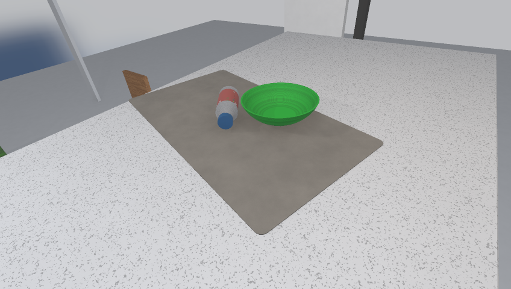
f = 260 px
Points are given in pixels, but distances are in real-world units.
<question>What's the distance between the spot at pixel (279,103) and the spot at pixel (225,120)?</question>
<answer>0.151 m</answer>
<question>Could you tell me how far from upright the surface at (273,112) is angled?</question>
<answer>90 degrees</answer>
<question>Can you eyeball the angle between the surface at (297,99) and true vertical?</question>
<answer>45 degrees</answer>
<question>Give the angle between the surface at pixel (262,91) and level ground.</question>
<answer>58 degrees</answer>
